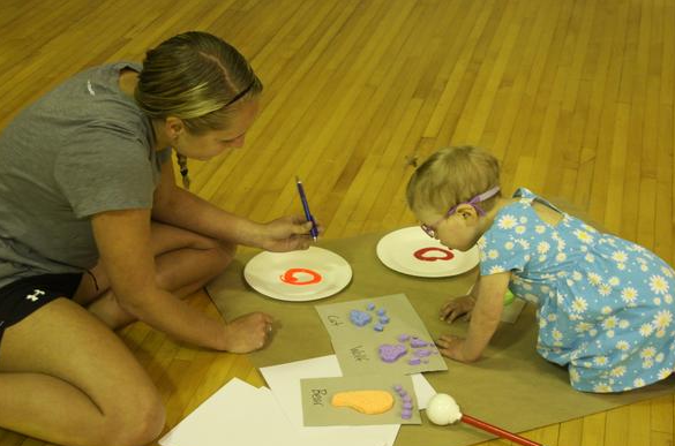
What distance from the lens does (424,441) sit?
1670 millimetres

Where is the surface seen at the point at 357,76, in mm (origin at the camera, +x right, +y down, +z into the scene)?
(69, -518, 3189)

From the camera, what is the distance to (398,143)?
275cm

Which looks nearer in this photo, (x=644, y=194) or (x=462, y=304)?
(x=462, y=304)

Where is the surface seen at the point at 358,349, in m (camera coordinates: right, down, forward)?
(0.04, 0.27, 1.90)

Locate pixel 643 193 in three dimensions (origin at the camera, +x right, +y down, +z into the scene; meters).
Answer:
(0.85, -0.08, 2.48)

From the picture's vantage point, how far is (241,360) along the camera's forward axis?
1.89 m

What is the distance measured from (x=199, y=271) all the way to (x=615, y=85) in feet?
5.78

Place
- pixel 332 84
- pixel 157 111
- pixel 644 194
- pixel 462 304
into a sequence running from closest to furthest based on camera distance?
1. pixel 157 111
2. pixel 462 304
3. pixel 644 194
4. pixel 332 84

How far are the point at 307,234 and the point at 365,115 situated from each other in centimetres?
94

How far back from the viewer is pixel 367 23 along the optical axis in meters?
3.64

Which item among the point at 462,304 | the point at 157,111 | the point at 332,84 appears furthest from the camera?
the point at 332,84

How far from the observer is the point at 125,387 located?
1633 millimetres

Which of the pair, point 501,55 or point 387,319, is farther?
point 501,55

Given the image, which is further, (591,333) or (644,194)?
(644,194)

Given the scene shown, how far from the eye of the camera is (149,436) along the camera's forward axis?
65.0 inches

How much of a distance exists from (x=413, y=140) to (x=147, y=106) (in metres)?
1.31

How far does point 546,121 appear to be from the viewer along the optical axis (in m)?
2.87

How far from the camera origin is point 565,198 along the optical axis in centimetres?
245

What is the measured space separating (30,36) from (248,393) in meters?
2.25

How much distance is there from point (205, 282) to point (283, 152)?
0.70 metres

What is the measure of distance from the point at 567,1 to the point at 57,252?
2828mm

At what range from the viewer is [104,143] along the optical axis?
5.11 ft
